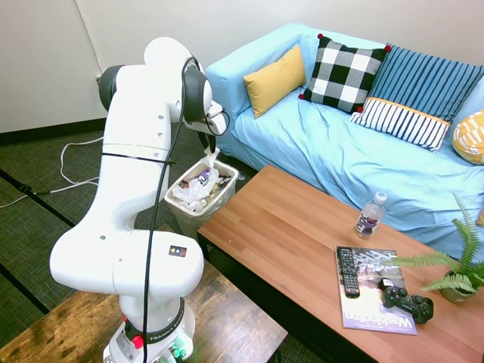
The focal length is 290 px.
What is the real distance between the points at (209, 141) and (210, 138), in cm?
1.8
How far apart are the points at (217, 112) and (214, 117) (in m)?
0.02
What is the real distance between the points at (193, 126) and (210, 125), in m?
0.11
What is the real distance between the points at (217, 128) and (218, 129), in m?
0.006
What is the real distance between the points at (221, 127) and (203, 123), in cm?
7.9
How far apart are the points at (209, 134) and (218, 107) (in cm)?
12.4
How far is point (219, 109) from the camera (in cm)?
105.4
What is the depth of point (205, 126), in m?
1.11
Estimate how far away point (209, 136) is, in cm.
113.4
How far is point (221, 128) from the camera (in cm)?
107.1
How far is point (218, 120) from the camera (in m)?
1.05
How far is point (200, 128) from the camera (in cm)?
113.7
